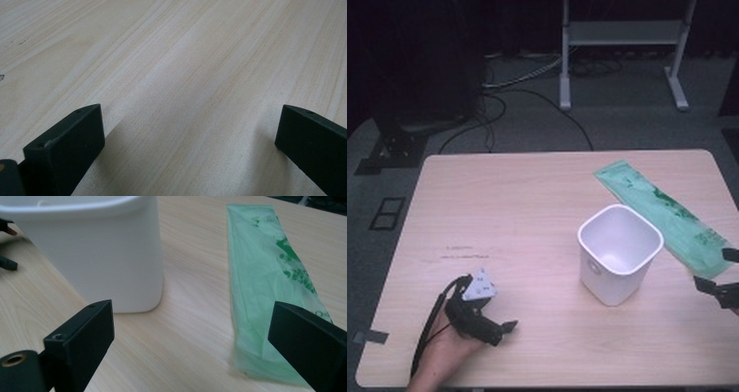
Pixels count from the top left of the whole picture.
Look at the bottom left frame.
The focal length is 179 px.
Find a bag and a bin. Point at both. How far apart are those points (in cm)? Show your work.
Bag: at (270, 282), depth ≈ 26.6 cm
Bin: at (94, 245), depth ≈ 14.9 cm
Gap in the image plane ≈ 21.3 cm
Depth gap = 26.6 - 14.9 = 11.7 cm
Total distance = √(gap in the image plane² + depth gap²) = √(21.3² + 11.7²) = 24.3 cm
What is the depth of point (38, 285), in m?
0.29
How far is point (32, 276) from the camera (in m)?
0.31
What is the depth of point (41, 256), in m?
0.34
